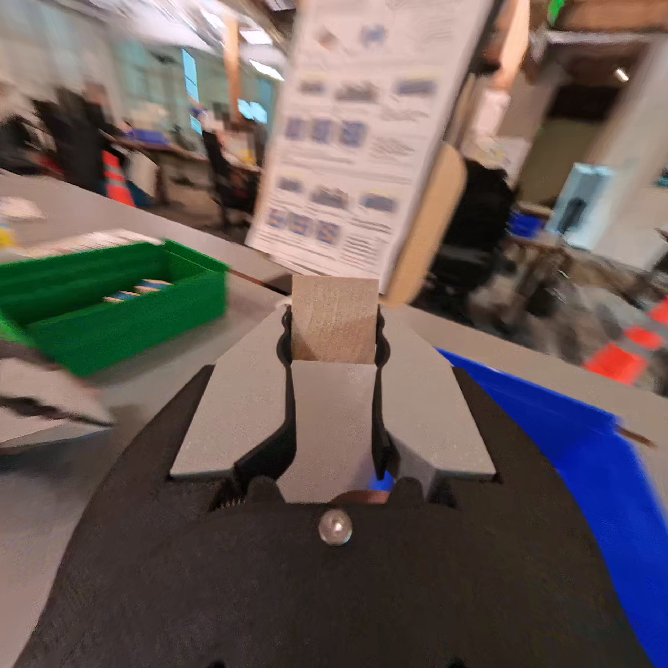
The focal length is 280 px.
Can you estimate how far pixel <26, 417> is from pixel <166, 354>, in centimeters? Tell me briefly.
The distance separating pixel <166, 354> and pixel <26, 417> is roughly 24.8 cm.
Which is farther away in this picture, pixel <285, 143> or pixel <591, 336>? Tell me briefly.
Ranking pixel <285, 143> and pixel <591, 336> by depth, the farther comes out as pixel <591, 336>.
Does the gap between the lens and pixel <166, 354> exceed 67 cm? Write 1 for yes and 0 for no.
0
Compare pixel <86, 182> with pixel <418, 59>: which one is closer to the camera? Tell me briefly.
The nearer to the camera, of pixel <86, 182> and pixel <418, 59>, is pixel <418, 59>.
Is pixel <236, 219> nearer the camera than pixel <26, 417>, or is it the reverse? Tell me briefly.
Between pixel <236, 219> and pixel <26, 417>, the one more in the foreground is pixel <26, 417>.
